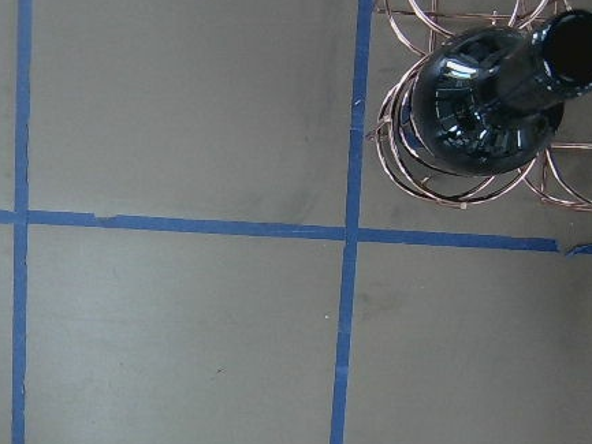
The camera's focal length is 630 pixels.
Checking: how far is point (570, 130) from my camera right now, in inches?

18.1

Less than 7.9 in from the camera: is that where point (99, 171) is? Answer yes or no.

No.

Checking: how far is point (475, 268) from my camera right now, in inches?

18.4

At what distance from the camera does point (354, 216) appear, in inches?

18.4

